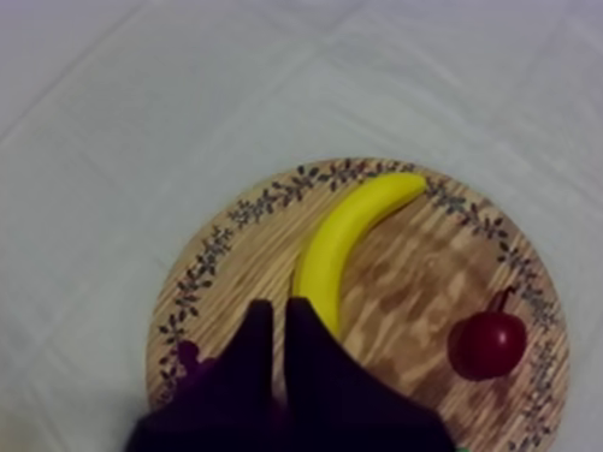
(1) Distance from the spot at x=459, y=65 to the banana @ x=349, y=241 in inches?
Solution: 9.0 inches.
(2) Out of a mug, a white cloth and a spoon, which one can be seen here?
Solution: Cloth
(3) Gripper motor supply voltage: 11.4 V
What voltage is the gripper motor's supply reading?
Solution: The gripper motor's supply reads 11.4 V.
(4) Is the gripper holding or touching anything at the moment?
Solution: The dark fingertips are right by the lower end of the banana, but it isn't clear whether they are touching it.
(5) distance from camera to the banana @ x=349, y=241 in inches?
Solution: 13.4 inches.
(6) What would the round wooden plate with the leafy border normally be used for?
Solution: It is normally used for serving or displaying food.
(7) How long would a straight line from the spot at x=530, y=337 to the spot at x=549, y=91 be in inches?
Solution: 9.7 inches.
